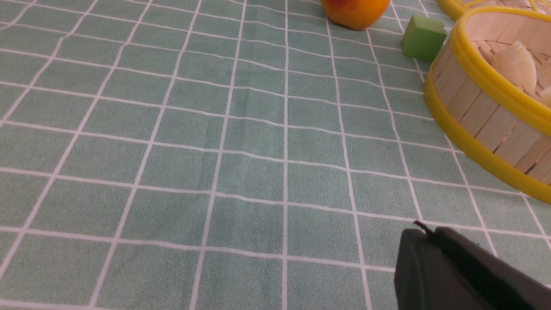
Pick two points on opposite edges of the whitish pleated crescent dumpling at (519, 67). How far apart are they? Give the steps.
Actual size ≈ 4.6 cm
Edges: (501, 49), (536, 84)
Size in the image = √((536 − 501)² + (84 − 49)²) = 49 px
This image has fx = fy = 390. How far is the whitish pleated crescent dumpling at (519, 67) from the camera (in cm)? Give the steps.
Depth = focal length × actual size / size in the image = 390 × 4.6 / 49 = 36.6 cm
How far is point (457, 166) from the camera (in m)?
0.318
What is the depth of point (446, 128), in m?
0.344
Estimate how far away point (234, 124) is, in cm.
30.4
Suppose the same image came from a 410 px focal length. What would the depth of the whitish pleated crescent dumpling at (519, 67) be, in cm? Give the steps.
Depth = focal length × actual size / size in the image = 410 × 4.6 / 49 = 38.5 cm
